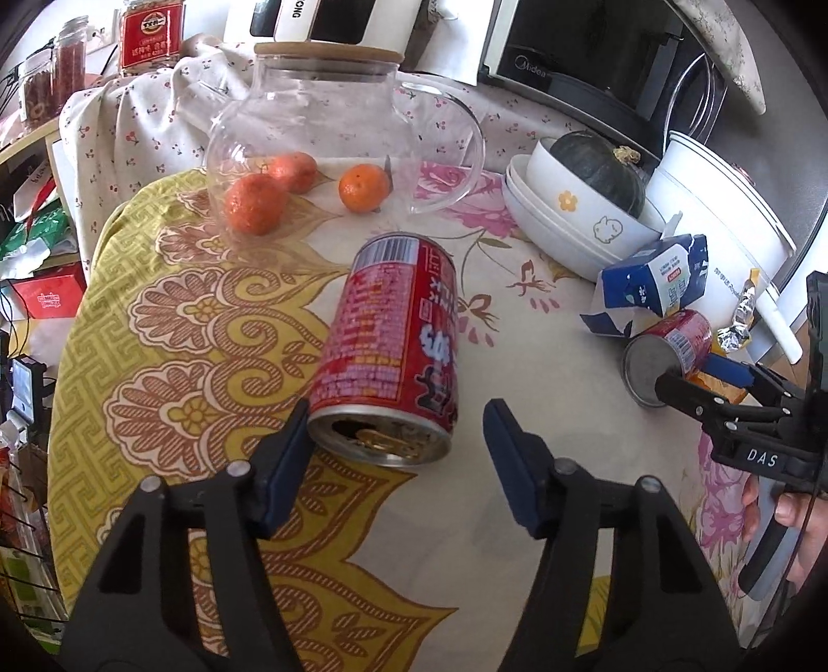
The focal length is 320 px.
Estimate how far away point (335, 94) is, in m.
0.123
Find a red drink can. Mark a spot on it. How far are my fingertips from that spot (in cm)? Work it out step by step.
Where the fingertips would meet: at (399, 407), depth ~ 13.1 cm
Red drink can: at (393, 347), depth ~ 9.4 cm
Forward = object depth - fingertip depth = 9.4 - 13.1 = -3.7 cm
Right of the fingertips ~ -0.2 cm
Down from the fingertips ~ -2.8 cm
Straight-line distance = sqrt(forward**2 + right**2 + down**2) = sqrt((-3.7)**2 + (-0.2)**2 + (-2.8)**2) = 4.6 cm
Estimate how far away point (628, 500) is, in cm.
6.0
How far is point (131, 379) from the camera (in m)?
0.107
